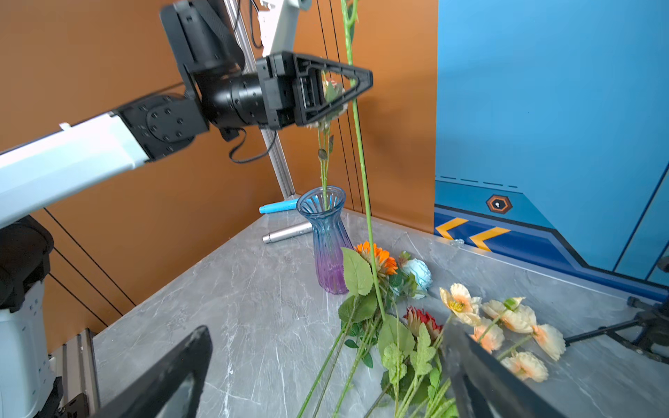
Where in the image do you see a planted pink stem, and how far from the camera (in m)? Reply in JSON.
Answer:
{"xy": [323, 173], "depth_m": 0.503}

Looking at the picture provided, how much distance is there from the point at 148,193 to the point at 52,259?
241mm

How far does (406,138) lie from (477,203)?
0.220 m

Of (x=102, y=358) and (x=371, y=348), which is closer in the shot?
(x=371, y=348)

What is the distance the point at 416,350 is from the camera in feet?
1.304

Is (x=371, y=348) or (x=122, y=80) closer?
(x=371, y=348)

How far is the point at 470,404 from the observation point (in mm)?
80

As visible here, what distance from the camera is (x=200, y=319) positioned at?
57.7 centimetres

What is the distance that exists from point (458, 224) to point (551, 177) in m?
0.212

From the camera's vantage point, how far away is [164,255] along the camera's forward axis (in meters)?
0.743

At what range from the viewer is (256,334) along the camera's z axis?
1.669 feet

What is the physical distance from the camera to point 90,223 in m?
0.601

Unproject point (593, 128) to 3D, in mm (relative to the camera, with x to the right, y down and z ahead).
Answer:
(424, -112, 371)

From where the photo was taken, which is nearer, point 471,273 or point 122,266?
point 471,273

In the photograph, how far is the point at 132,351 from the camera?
54.4cm

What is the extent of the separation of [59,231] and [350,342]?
2.369 ft

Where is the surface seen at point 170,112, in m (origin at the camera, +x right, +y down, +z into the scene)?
(-0.172, -0.094, 0.256)

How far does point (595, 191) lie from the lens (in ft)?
1.334
